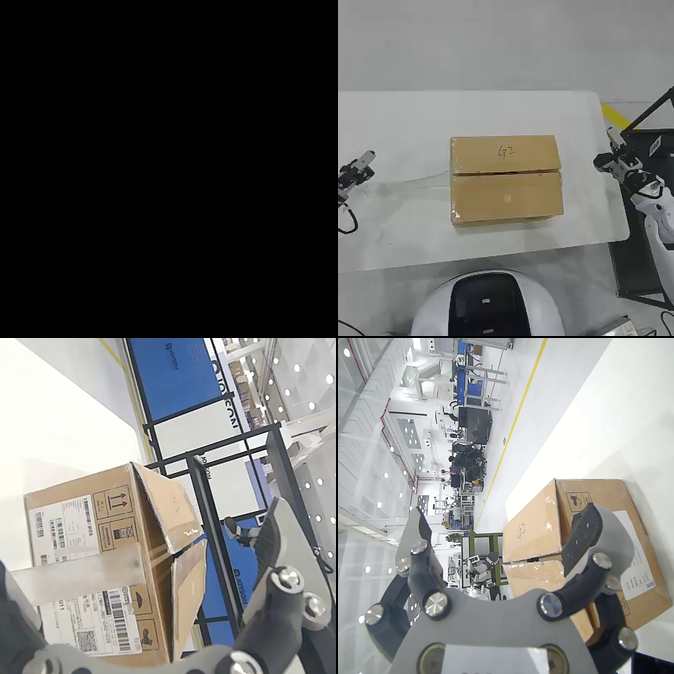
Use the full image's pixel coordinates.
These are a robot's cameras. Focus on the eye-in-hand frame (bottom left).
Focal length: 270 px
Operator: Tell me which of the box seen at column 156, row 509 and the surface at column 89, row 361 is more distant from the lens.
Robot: The surface at column 89, row 361 is more distant.
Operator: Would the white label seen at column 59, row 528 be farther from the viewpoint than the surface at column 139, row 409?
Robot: no
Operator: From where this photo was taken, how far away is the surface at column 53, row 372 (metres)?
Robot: It's about 0.50 m away.
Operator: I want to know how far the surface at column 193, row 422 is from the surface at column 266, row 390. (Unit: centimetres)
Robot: My estimate is 314 cm.
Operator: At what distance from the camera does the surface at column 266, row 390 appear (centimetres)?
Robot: Approximately 558 cm.
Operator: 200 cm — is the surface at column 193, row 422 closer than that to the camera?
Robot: no
